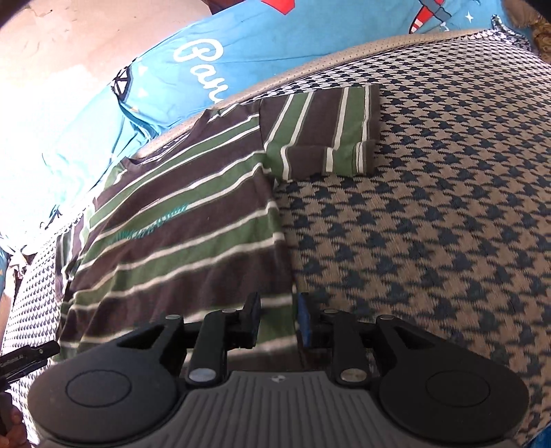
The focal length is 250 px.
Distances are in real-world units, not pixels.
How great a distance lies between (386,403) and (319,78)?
0.399 m

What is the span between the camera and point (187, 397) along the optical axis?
4.8 centimetres

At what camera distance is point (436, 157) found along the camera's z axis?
18.5 centimetres

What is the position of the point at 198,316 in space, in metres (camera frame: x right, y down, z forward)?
(-0.061, 0.060, 0.188)

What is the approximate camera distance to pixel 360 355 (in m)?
0.064

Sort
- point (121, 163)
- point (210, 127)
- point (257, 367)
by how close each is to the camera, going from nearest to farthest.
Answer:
point (257, 367) → point (210, 127) → point (121, 163)

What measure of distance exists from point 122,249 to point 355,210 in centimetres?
27.3

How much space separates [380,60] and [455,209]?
303 millimetres

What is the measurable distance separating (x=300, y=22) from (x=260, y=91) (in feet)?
0.499

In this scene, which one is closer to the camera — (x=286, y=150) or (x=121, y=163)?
(x=286, y=150)

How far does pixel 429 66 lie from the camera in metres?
0.255

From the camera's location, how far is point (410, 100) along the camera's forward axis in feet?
0.765

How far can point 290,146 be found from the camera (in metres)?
0.240

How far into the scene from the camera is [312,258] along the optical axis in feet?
0.591

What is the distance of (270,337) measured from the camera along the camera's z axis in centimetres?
15.6

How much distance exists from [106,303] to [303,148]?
10.67 inches

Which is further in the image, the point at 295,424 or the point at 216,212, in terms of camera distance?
the point at 216,212

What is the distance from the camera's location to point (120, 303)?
0.234m

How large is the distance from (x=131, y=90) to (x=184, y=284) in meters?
0.392

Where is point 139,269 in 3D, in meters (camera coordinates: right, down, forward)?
(-0.149, 0.033, 0.249)

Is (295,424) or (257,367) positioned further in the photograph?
(257,367)

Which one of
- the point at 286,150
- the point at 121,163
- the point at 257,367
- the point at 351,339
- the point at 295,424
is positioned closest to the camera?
the point at 295,424

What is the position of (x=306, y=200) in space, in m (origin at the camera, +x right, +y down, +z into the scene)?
(0.025, -0.033, 0.216)
